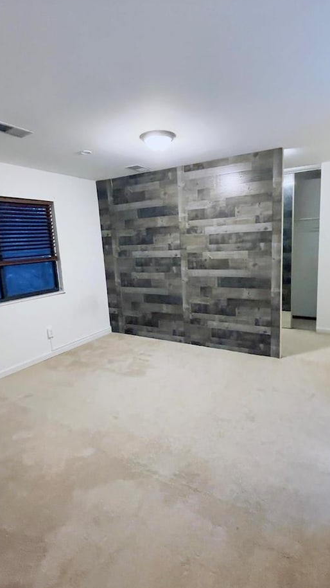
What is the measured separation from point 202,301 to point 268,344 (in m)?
1.00

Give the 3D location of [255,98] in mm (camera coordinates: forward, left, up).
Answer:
(2161, -622, 1336)

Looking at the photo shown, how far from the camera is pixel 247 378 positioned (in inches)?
131

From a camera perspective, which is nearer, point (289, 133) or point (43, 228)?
point (289, 133)

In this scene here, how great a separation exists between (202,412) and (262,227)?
85.2 inches

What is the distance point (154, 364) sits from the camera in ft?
12.6

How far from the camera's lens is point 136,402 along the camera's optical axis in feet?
9.71

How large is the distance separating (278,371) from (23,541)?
270 cm

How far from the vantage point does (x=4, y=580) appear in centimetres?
146

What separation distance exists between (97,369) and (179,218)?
7.10 ft

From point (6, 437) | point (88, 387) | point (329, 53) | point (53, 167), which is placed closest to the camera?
point (329, 53)

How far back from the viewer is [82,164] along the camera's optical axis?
3761 millimetres

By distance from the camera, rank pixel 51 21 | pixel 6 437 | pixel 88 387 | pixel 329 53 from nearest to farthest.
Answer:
pixel 51 21, pixel 329 53, pixel 6 437, pixel 88 387

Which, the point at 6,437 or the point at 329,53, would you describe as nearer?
the point at 329,53

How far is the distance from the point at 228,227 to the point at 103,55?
2.52 metres

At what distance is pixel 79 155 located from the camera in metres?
3.37

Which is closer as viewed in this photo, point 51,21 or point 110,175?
point 51,21

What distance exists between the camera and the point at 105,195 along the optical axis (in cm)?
477

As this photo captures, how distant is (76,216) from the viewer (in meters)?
4.56

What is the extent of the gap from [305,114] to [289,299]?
12.0ft

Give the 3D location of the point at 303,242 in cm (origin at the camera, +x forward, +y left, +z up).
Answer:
(536, -235, 87)

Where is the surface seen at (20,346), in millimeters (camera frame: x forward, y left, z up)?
(3861, 1742, -635)

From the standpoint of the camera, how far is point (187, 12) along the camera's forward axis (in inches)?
52.5
